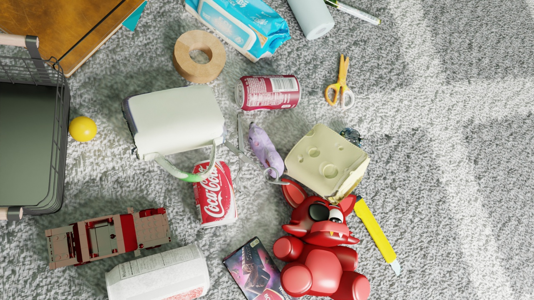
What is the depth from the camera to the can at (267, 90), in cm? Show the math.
Opposite edges: (234, 92), (301, 91)
True size parallel to the image plane ≈ 12.3 cm
Size in the image = √((301 - 234)² + (92 - 91)²) = 67 px
Focal length ≈ 380 px
Depth = focal length · true size / size in the image = 380 · 12.3 / 67 = 69.8 cm
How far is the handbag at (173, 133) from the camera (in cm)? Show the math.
Opposite edges: (123, 116), (224, 117)
True size parallel to the image plane ≈ 16.0 cm
Size in the image = √((224 - 123)² + (117 - 116)²) = 101 px
Depth = focal length · true size / size in the image = 380 · 16.0 / 101 = 60.2 cm
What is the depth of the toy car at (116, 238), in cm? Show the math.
Opposite edges: (47, 246), (168, 225)
True size parallel to the image plane ≈ 18.1 cm
Size in the image = √((168 - 47)² + (246 - 225)²) = 123 px
Depth = focal length · true size / size in the image = 380 · 18.1 / 123 = 55.9 cm
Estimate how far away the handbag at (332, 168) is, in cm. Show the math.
Opposite edges: (296, 143), (357, 185)
True size parallel to the image plane ≈ 13.0 cm
Size in the image = √((357 - 296)² + (185 - 143)²) = 74 px
Depth = focal length · true size / size in the image = 380 · 13.0 / 74 = 66.8 cm
